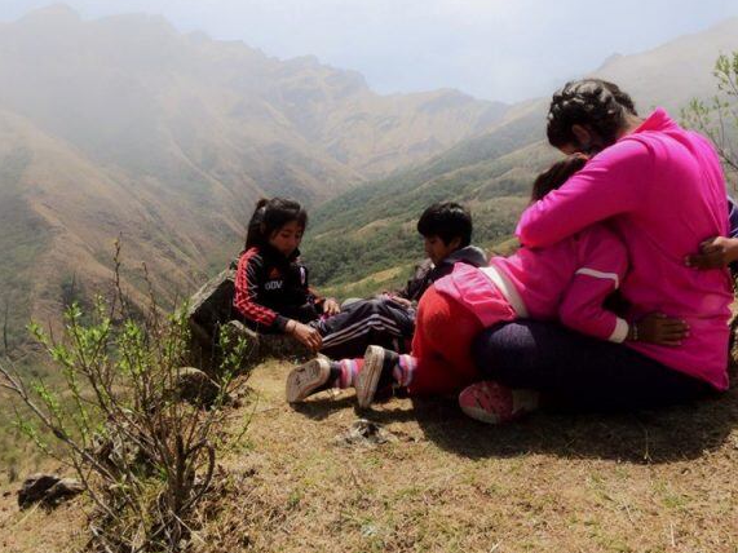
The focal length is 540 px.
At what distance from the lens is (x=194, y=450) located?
2.65 m

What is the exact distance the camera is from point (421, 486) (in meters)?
2.61

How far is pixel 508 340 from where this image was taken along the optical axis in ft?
9.26

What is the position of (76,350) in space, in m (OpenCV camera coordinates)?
(-1.28, 0.32, 2.40)

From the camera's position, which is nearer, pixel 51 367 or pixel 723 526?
pixel 723 526

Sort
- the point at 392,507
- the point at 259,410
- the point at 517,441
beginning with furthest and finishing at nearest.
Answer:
1. the point at 259,410
2. the point at 517,441
3. the point at 392,507

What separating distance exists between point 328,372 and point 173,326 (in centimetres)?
118

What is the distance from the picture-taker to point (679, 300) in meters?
2.71

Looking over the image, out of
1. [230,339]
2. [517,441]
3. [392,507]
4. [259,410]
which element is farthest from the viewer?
[230,339]

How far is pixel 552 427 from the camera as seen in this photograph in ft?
9.98

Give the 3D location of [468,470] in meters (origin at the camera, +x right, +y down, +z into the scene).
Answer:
(0.48, 0.94, 2.71)

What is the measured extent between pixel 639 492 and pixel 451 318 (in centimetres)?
116

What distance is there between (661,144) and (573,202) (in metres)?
0.48

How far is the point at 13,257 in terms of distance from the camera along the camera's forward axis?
2972 inches

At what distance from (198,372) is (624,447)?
113 inches

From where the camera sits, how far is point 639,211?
258 centimetres

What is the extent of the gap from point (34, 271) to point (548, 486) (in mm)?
82389

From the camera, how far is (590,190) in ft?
8.18

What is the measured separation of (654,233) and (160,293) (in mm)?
2428

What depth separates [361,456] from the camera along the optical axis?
2.99m

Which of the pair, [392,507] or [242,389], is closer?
[392,507]

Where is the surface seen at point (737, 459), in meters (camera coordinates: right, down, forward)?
(1.66, 0.82, 2.50)

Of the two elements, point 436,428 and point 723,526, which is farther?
point 436,428
